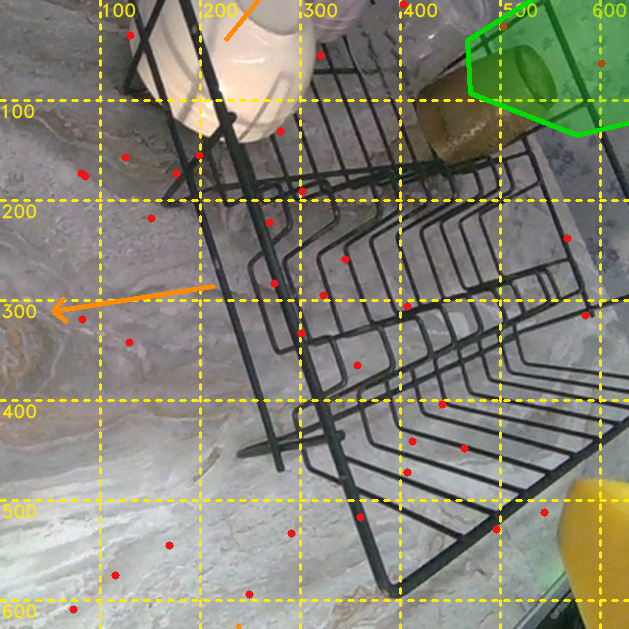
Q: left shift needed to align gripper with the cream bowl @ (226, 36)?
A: yes
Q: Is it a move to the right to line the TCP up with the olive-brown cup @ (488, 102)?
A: yes
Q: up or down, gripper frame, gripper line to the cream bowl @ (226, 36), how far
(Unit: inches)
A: Approximately 1.9 inches up.
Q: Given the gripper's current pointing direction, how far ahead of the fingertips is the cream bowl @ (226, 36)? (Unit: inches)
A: Approximately 11.0 inches.
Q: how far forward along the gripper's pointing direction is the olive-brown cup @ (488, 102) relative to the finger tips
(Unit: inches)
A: Estimated 15.1 inches.
